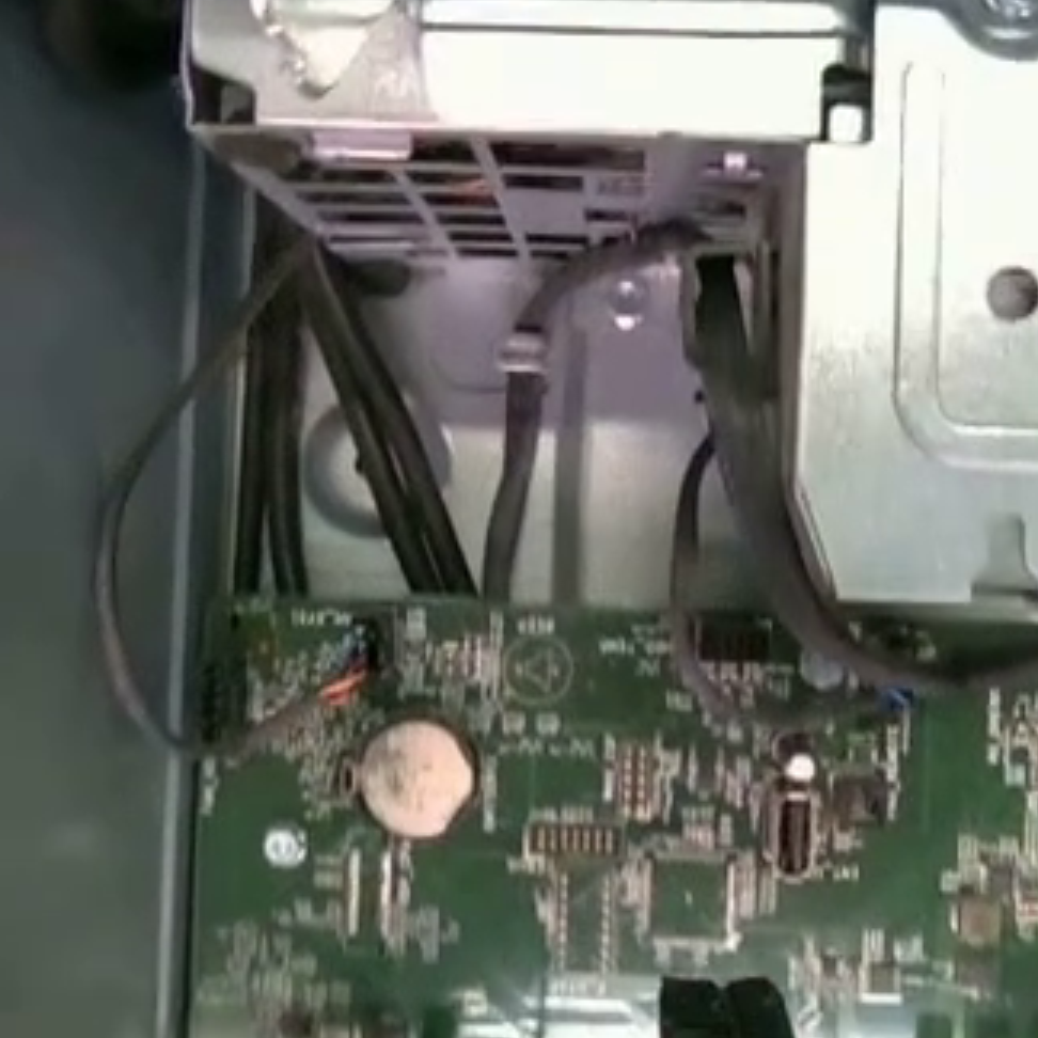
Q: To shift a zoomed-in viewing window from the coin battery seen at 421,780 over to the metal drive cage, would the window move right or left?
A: right
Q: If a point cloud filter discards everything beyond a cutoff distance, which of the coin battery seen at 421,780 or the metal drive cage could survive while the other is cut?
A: the metal drive cage
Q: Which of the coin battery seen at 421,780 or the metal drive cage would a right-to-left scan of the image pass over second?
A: the coin battery
